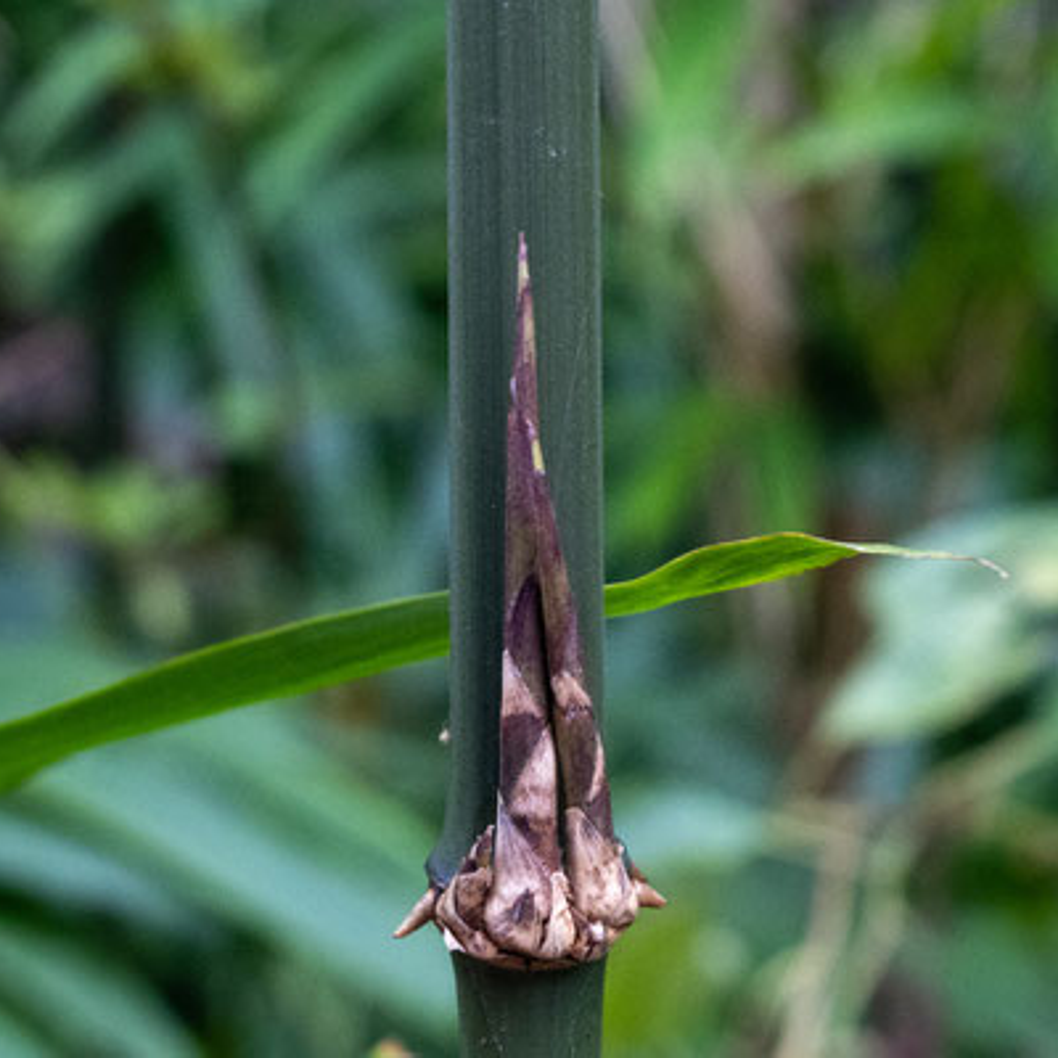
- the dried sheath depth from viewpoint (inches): 8.1
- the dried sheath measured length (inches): 2.6
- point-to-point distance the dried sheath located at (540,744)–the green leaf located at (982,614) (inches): 10.7
